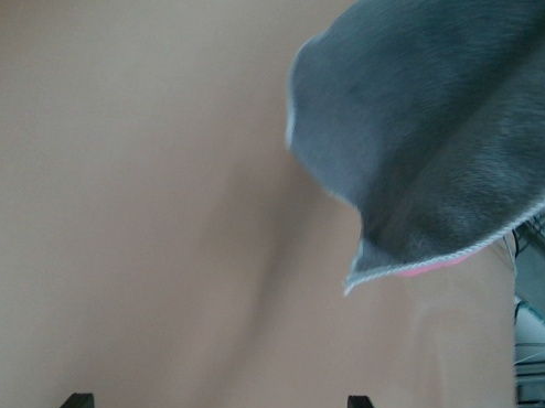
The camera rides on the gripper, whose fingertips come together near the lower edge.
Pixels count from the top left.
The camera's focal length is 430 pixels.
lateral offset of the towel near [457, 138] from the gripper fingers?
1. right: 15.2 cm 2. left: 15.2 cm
1
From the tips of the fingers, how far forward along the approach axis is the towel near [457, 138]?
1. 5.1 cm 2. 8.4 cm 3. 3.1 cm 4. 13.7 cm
4
